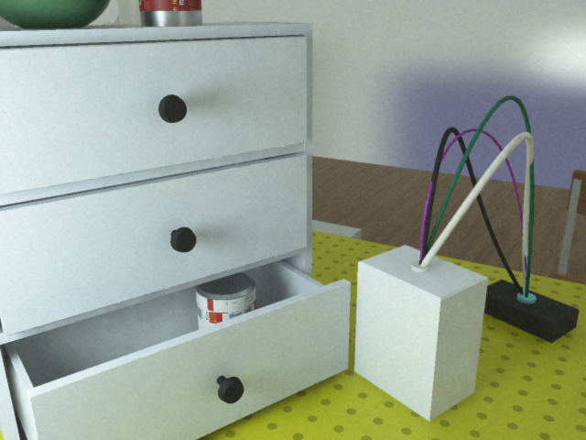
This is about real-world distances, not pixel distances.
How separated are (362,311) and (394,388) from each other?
0.098 metres

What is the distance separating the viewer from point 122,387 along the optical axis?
0.532 metres

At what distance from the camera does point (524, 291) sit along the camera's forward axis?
846 millimetres

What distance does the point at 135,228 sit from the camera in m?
0.590

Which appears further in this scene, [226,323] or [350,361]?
[350,361]

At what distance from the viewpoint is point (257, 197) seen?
67.2 centimetres

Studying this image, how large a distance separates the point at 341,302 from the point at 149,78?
333 mm

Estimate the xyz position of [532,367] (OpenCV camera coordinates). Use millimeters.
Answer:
(315, 193, 744)

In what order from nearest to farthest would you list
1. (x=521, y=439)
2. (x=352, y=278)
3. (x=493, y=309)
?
(x=521, y=439)
(x=493, y=309)
(x=352, y=278)

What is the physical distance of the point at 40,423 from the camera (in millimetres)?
494

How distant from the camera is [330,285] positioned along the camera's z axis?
67.0cm

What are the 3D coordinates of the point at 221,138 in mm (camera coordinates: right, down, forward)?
(-79, -89, 620)

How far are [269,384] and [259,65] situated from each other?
359 mm

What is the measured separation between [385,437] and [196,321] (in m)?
0.288

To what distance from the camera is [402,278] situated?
0.637 meters

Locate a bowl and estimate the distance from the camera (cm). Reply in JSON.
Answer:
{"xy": [51, 13], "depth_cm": 52.1}

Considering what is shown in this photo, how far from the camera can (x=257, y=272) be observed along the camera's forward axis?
31.50 inches

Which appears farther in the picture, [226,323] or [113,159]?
[226,323]
